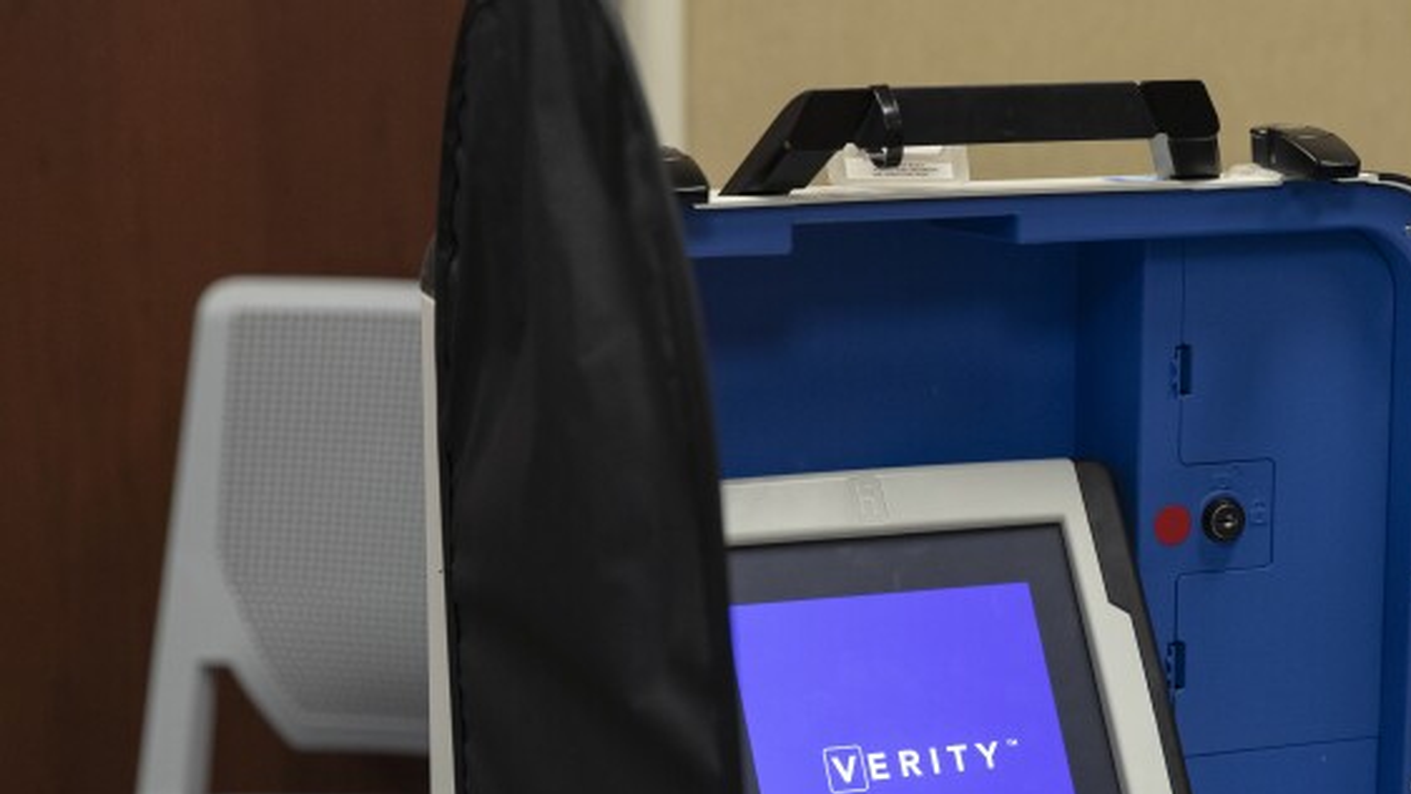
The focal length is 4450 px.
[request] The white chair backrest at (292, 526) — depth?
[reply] Roughly 11.1 feet.
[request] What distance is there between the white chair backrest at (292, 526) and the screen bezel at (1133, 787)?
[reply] Best guess: 4.4 feet.
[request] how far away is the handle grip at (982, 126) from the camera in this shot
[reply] About 7.1 feet from the camera.
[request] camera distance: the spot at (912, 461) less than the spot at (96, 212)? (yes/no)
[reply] yes
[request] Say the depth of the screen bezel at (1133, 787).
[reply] Roughly 7.3 feet.
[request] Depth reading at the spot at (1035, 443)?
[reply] Estimated at 7.6 feet.
